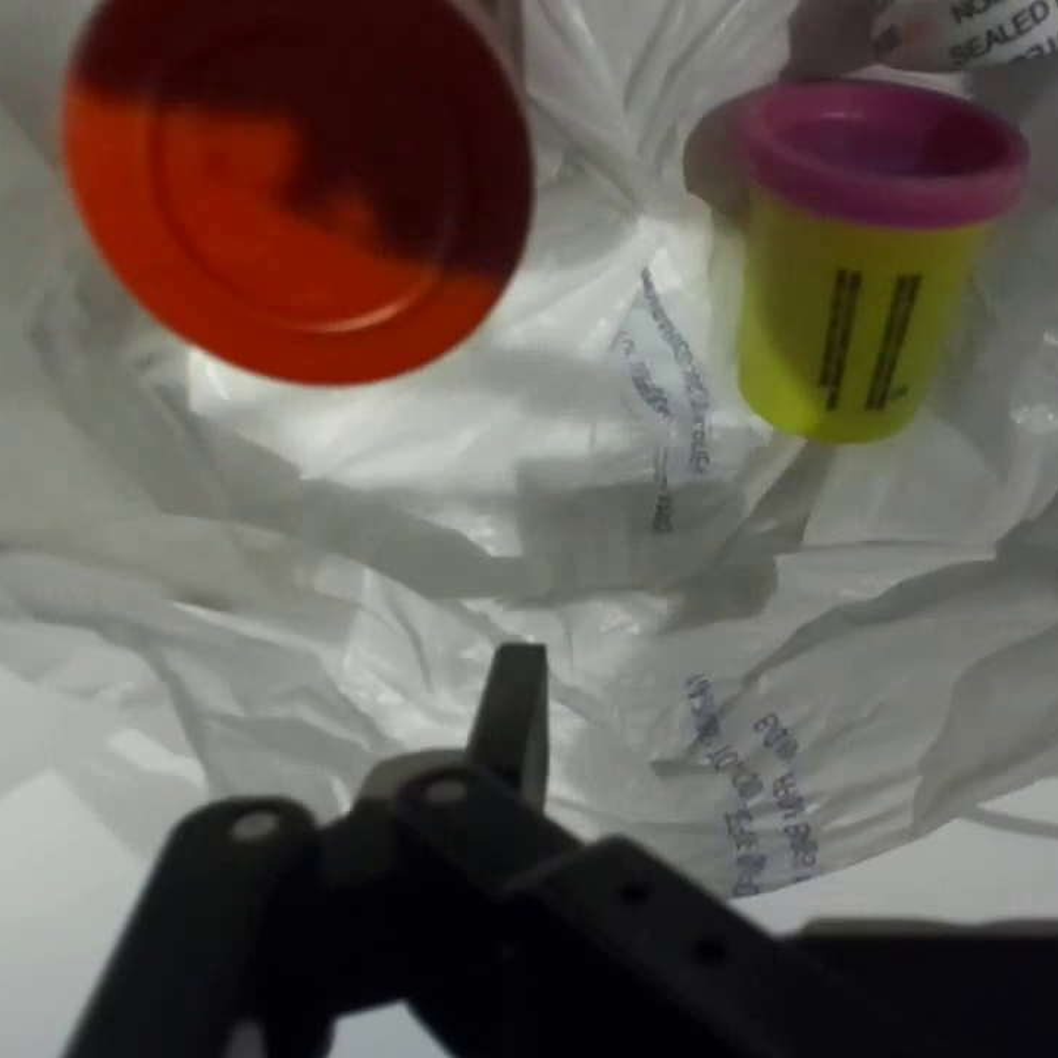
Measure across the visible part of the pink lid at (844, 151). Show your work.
True span ≈ 4.8 cm
Edges: (742, 144), (1028, 164)
Span in pixels = √((1028 − 742)² + (164 − 144)²) = 287 px
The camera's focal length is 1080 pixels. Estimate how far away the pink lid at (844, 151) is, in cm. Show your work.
Distance from the camera = focal length × true span / span in pixels = 1080 × 4.8 / 287 = 18.1 cm
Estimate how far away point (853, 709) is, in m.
0.252
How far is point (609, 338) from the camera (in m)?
0.221
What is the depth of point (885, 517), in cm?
24.8
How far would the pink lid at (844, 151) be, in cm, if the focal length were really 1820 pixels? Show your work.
Distance from the camera = focal length × true span / span in pixels = 1820 × 4.8 / 287 = 30.4 cm
